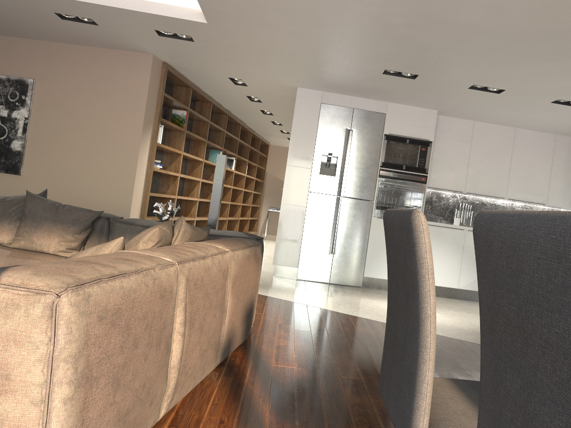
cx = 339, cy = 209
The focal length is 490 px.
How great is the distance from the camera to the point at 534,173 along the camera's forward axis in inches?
276

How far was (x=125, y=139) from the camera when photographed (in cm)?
581

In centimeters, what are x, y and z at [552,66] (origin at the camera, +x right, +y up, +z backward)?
(190, 127, -437)

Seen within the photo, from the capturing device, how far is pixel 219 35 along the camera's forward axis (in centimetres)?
480

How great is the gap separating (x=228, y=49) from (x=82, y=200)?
2.54 m

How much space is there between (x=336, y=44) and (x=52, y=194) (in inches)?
152

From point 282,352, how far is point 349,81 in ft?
11.9

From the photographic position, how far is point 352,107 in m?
6.50

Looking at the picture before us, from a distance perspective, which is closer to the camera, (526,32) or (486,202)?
(526,32)

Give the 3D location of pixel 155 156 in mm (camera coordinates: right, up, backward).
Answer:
(-2547, 733, -6807)

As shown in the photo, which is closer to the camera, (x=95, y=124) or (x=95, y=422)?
(x=95, y=422)

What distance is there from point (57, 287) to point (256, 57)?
4534mm

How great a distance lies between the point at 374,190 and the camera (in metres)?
6.54

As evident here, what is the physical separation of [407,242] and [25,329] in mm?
943

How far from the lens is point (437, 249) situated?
6.61m

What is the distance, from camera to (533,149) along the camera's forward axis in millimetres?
7009

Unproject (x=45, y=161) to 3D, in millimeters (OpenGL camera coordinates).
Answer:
(-3518, 572, -5870)

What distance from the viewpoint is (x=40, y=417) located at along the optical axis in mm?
1207

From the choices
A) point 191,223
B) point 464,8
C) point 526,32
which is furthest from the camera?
point 191,223

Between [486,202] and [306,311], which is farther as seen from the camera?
[486,202]

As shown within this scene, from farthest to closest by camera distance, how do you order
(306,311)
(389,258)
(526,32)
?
(306,311) > (526,32) > (389,258)

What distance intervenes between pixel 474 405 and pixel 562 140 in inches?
261

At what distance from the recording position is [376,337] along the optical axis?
3878 mm
